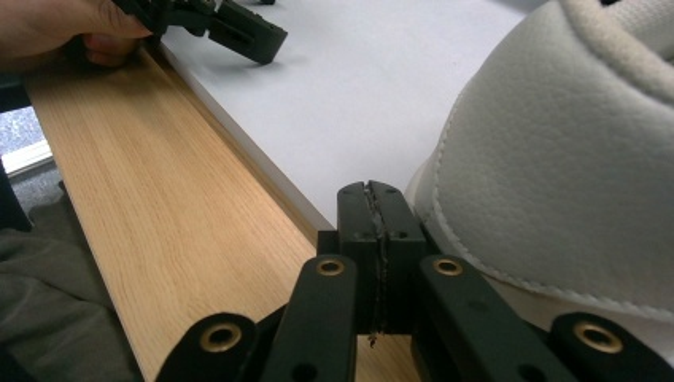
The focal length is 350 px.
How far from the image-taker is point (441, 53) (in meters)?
0.227

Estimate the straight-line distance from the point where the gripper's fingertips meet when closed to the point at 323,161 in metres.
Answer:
0.061

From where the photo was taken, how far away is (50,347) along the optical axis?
19.4 centimetres

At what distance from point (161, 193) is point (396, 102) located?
13.6 cm

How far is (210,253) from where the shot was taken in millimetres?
159

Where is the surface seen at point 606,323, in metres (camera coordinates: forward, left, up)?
(0.056, -0.044, -0.022)

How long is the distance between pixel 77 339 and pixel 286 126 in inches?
6.83

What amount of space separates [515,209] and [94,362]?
0.743 ft

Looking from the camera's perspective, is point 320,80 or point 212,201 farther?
point 320,80

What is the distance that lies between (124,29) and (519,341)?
0.229m

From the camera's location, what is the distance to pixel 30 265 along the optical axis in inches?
9.00

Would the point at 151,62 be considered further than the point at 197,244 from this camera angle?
Yes

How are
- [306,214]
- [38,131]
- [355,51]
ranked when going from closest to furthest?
[306,214], [355,51], [38,131]

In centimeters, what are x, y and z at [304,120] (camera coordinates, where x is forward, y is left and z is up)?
(18.6, 1.7, 3.8)

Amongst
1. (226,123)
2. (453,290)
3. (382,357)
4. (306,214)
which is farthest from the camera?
(226,123)

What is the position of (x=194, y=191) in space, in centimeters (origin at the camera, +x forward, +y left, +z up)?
(17.9, 7.4, -0.1)

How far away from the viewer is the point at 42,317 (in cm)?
20.3

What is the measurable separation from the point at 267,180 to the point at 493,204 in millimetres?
129

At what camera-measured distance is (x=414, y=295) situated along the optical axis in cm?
7.7

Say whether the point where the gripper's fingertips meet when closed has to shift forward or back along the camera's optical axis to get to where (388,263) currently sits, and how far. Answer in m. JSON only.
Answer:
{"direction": "back", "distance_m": 0.035}

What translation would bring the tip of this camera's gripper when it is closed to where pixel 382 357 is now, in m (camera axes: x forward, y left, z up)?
(0.020, -0.009, -0.057)

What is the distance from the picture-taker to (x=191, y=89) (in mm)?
228

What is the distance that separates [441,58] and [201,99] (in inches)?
6.14

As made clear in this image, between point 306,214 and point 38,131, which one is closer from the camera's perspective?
point 306,214

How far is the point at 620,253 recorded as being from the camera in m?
0.064

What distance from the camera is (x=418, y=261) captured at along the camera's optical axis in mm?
77

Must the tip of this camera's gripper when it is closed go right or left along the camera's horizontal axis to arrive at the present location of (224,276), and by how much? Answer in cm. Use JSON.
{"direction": "left", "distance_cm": 5.8}
